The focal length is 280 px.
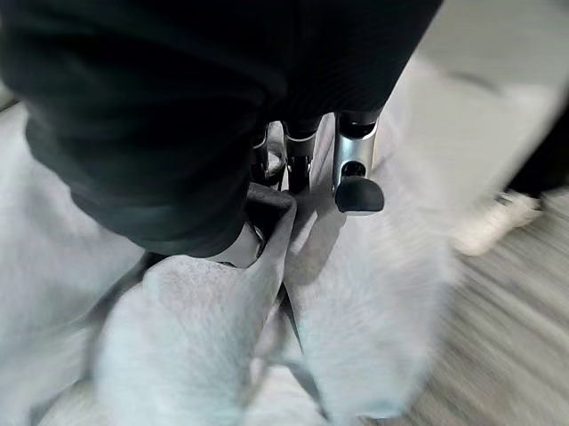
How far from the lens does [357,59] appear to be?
65mm

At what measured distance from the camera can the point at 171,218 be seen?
2.66 inches

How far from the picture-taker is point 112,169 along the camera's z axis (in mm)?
52

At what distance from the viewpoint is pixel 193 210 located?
0.223 ft

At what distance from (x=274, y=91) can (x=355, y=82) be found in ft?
0.080

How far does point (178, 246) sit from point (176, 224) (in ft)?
0.048

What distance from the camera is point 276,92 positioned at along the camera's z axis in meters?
0.064

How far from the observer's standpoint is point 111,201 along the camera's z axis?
61 millimetres

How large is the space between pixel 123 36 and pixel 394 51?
0.185 ft

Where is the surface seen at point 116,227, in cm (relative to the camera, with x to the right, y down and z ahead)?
(-4.0, 0.0, 7.3)

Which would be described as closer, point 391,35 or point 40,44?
point 40,44

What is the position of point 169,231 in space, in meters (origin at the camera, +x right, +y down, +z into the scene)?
(-0.026, 0.001, 0.073)

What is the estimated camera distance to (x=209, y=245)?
90 mm

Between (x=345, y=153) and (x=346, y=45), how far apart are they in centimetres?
6.4

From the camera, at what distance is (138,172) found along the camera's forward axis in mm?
53

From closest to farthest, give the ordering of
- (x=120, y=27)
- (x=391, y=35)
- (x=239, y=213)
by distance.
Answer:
(x=120, y=27)
(x=391, y=35)
(x=239, y=213)

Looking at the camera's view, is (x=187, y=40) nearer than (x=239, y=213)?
Yes

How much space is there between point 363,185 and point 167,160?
8.8cm

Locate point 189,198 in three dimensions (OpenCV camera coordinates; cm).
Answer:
(-1.8, -0.6, 6.3)

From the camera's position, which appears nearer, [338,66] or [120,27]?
[120,27]

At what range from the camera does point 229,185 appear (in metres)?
0.071

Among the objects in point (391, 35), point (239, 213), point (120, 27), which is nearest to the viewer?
point (120, 27)

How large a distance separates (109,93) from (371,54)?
55mm
